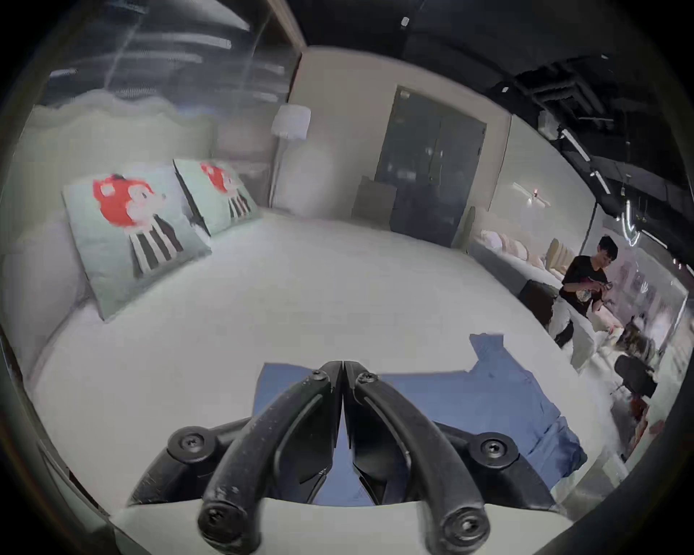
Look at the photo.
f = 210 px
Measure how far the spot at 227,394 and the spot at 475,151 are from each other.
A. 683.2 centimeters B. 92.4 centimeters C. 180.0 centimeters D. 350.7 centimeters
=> D
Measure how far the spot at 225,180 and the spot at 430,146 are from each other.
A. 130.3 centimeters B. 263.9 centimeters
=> B
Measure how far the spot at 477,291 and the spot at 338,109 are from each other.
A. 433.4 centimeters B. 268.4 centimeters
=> B
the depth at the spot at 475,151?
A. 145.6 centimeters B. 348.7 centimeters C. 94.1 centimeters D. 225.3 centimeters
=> D
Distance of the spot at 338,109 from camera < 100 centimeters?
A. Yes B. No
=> B
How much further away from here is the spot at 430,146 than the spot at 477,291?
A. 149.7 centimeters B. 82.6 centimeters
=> A
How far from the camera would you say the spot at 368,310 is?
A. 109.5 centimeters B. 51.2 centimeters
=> B
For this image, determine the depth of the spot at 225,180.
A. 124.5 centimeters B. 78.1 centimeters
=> B
